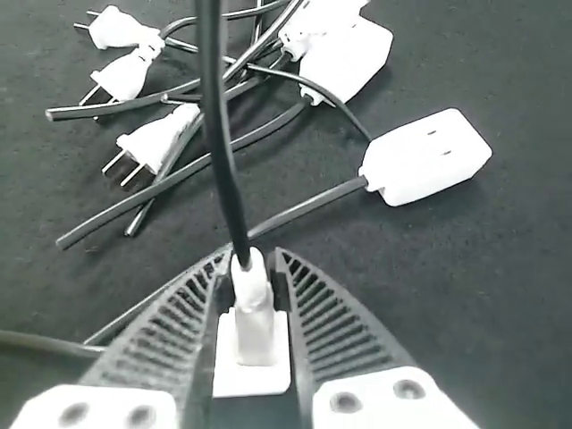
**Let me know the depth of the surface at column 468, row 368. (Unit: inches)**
6.1

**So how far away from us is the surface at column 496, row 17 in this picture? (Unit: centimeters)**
24.7

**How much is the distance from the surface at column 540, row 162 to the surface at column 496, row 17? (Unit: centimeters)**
10.5

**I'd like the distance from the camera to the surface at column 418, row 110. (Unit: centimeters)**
21.2

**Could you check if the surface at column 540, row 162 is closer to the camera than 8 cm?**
no

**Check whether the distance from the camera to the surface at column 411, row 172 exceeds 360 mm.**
no

